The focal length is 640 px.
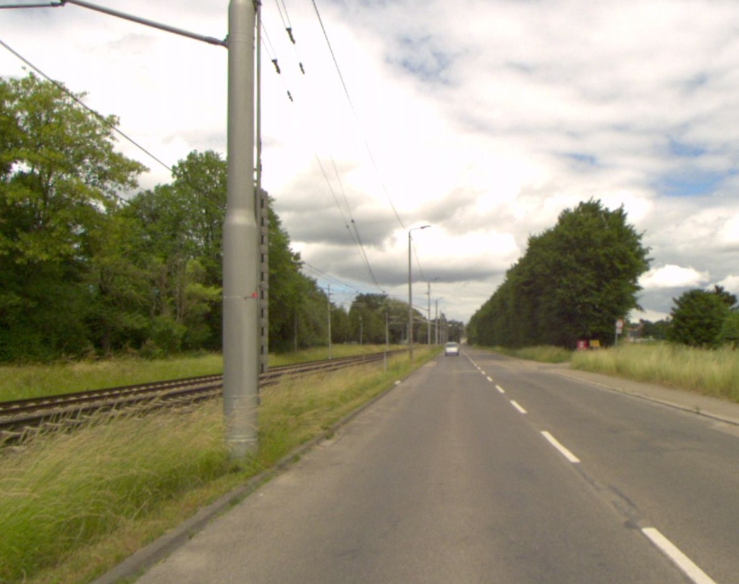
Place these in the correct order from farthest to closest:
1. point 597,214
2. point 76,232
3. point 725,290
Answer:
1. point 597,214
2. point 725,290
3. point 76,232

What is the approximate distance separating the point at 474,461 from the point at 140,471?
4.60 metres

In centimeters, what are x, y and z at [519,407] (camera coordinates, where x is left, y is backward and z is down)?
(-392, -1559, 291)

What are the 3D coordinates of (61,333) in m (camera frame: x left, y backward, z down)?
(18.44, -42.35, 2.76)

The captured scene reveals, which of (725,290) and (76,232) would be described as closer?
(76,232)

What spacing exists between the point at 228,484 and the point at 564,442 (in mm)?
5572

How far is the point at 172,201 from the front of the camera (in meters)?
57.7

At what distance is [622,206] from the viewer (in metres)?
51.6

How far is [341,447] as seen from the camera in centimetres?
1072

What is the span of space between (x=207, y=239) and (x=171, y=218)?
342 centimetres

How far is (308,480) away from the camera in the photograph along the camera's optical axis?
8.06 meters

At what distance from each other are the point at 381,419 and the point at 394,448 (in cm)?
397

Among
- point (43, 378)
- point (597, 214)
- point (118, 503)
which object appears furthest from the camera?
point (597, 214)

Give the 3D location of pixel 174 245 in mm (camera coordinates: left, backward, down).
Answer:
(15435, -56388, -3673)

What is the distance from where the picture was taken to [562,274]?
5141cm

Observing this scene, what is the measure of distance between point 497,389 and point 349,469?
1358 centimetres

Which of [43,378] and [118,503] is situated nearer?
[118,503]

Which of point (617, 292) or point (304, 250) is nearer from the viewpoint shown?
point (617, 292)

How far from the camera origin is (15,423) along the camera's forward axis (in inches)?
586

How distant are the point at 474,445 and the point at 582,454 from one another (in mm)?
1842

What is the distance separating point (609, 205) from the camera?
53887 mm

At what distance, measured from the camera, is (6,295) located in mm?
33076

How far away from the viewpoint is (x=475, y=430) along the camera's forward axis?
11955 millimetres
